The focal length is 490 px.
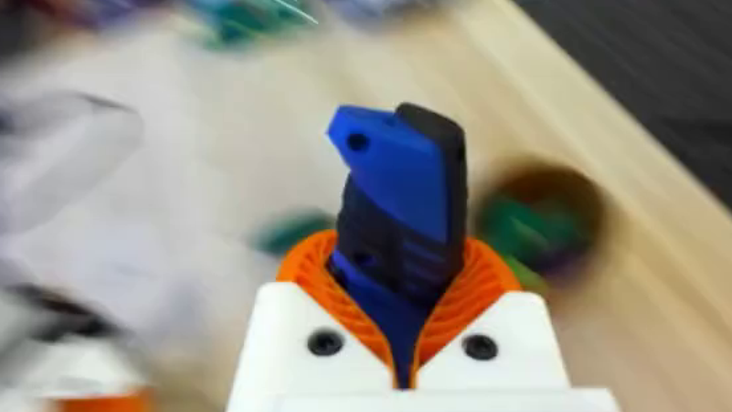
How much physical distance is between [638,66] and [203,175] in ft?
5.288

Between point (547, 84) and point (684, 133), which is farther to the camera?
point (684, 133)

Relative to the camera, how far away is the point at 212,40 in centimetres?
74.1

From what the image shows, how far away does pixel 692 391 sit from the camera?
1.443 ft

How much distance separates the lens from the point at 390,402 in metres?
0.095

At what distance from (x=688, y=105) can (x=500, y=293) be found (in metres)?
1.793

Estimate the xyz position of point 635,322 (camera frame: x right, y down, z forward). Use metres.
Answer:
(0.271, 0.117, 0.474)

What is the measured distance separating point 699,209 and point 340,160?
16.29 inches

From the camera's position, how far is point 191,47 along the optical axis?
2.438ft

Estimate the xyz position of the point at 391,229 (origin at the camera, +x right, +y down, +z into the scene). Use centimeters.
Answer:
(0.8, 0.7, 14.7)

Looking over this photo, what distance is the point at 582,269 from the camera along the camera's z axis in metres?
0.473

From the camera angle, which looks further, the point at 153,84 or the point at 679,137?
the point at 679,137

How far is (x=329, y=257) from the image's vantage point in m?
0.158

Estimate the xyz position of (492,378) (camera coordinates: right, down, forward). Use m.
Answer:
(0.028, 0.038, 0.106)

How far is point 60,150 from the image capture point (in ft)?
2.186

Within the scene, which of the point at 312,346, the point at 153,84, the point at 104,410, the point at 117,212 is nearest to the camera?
the point at 312,346

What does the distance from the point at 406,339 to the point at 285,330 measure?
51mm

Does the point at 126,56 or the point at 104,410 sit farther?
the point at 126,56

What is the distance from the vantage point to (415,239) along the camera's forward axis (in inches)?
5.73

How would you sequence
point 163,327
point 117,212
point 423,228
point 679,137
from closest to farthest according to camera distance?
point 423,228
point 163,327
point 117,212
point 679,137

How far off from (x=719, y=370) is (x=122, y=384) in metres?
0.513

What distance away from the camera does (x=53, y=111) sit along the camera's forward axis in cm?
70.1
